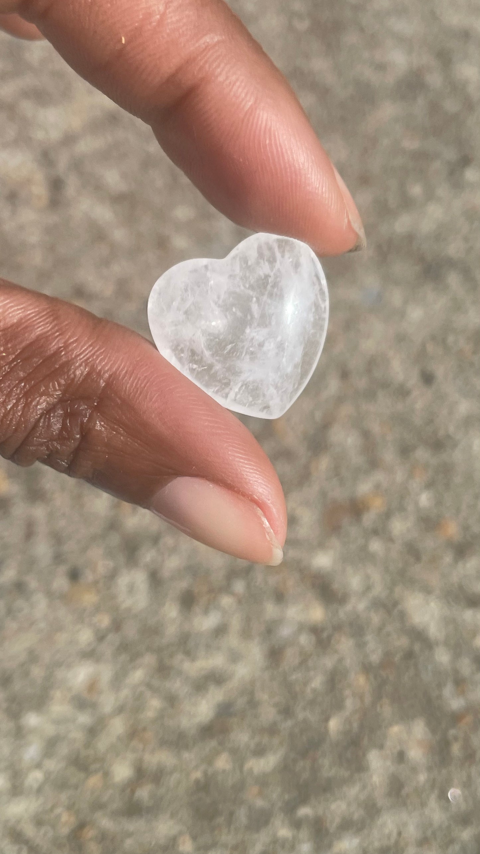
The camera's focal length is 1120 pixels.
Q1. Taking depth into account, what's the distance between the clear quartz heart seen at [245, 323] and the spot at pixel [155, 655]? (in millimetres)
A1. About 41 mm, straight-line.

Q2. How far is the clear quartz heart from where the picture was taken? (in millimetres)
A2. Estimated at 120 mm.

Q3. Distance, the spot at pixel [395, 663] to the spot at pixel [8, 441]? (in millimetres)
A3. 54 mm or so.

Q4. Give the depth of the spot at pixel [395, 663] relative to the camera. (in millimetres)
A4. 133 mm or so.

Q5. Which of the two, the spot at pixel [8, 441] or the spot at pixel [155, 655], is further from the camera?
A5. Looks like the spot at pixel [155, 655].

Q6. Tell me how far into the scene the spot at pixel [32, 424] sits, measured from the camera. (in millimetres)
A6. 110 mm from the camera.

